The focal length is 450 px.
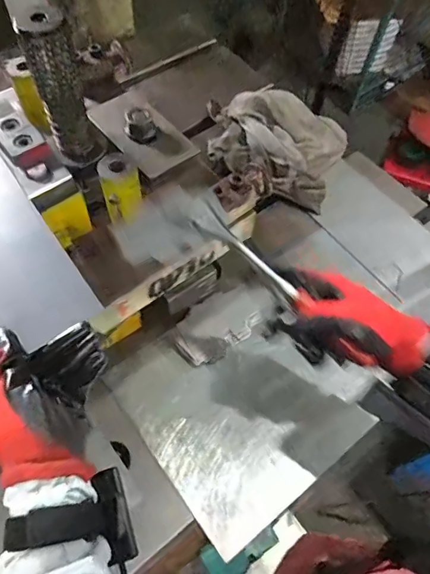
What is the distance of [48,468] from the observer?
31.2 centimetres

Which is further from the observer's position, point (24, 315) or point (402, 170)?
point (402, 170)

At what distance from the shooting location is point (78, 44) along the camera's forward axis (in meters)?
0.904

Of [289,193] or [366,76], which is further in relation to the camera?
[366,76]

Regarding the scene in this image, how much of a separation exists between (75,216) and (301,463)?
0.396 metres

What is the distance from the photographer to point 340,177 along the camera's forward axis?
776 mm

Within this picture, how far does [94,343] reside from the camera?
38.4 centimetres

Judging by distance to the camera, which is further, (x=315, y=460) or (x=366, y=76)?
(x=366, y=76)

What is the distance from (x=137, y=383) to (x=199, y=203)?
0.266m

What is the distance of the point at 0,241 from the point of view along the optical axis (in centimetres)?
42.2

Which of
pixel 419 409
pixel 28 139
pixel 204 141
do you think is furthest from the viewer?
pixel 204 141

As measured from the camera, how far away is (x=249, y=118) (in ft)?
2.487

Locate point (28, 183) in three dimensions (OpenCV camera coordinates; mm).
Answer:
(-188, -104, 451)

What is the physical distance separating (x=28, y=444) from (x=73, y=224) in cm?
27.6

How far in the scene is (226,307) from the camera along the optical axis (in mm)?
645

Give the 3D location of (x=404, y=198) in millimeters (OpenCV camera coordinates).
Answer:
(316, -147, 749)

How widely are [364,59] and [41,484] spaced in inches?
92.96

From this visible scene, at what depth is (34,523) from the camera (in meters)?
0.294

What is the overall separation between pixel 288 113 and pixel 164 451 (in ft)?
1.898

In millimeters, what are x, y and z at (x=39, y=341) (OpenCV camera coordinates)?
(-153, 48, 389)

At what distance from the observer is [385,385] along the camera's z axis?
40.2 cm

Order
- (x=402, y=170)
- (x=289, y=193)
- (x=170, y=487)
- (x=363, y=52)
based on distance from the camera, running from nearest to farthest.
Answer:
1. (x=170, y=487)
2. (x=289, y=193)
3. (x=402, y=170)
4. (x=363, y=52)

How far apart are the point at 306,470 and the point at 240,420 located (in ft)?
0.313
